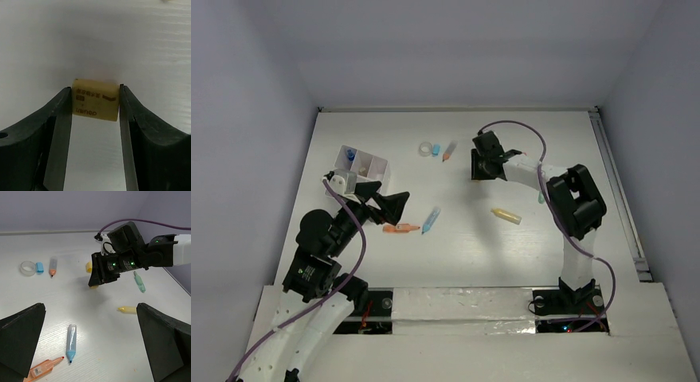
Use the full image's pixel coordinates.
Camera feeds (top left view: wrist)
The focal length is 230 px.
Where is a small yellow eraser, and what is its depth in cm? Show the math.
Location: (96, 100)
Endpoints: (92, 118), (97, 80)
Size in pixels = √((97 − 92)² + (118 − 80)²) = 38 px
True size ≈ 2.4 cm
Depth = focal length × true size ÷ size in pixels = 230 × 2.4 ÷ 38 = 14.5 cm
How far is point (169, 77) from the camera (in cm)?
15.8
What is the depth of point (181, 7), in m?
0.146
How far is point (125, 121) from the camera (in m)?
0.108
